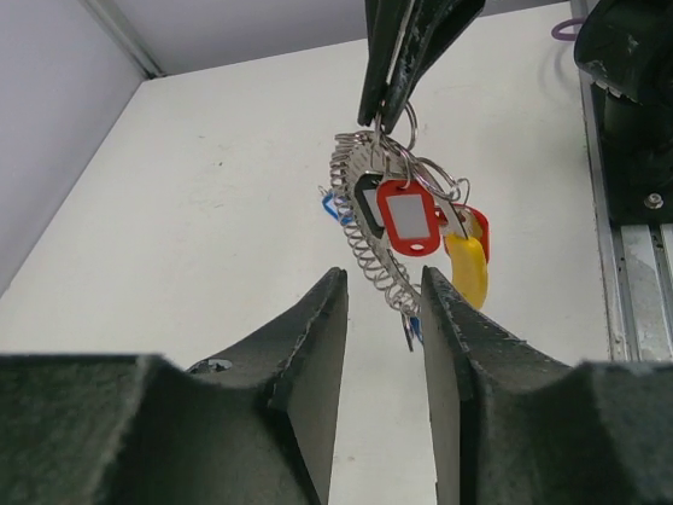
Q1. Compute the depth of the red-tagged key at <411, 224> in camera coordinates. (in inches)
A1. 7.4 inches

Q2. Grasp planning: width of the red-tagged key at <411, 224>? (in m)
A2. 0.021 meters

